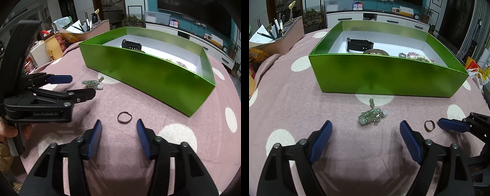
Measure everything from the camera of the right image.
**Question:** Estimate the distance that separates the pink dotted tablecloth seen at <299, 105> and the TV cabinet seen at <382, 19>.
**Answer:** Approximately 1869 millimeters.

**Question:** How far into the scene is the pink dotted tablecloth seen at <299, 105>, counting from the camera?
**Answer:** Approximately 142 millimeters.

**Question:** Could you estimate how far the green box seen at <388, 75> is from the camera?
**Answer:** Approximately 132 millimeters.

